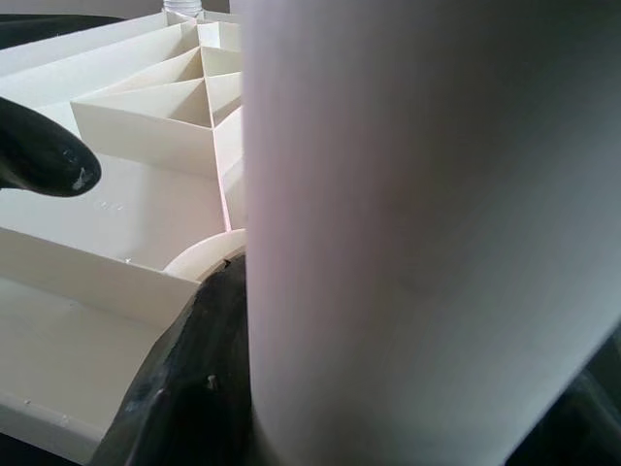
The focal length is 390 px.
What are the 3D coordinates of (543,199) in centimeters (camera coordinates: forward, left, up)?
(4.4, -2.6, 0.3)

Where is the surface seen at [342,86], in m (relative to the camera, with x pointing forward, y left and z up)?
(0.042, -0.003, 0.015)

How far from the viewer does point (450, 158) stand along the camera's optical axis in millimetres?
42

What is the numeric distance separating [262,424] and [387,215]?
0.123 ft

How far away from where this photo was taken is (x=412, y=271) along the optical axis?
0.050 meters

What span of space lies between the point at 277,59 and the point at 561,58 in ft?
0.095

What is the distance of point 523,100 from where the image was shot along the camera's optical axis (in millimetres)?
39

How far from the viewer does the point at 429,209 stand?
4.5 centimetres

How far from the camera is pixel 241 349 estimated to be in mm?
60

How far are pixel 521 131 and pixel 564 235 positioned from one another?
0.015 metres

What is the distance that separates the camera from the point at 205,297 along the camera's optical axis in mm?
67

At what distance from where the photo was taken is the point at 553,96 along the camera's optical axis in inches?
1.54

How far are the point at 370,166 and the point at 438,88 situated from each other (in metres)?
0.011

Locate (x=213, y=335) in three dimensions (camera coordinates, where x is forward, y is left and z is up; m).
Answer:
(0.061, 0.015, -0.016)

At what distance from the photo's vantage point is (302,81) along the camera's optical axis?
45 mm

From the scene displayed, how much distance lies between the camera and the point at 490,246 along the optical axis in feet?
0.154

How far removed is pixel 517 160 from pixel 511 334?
0.087 ft
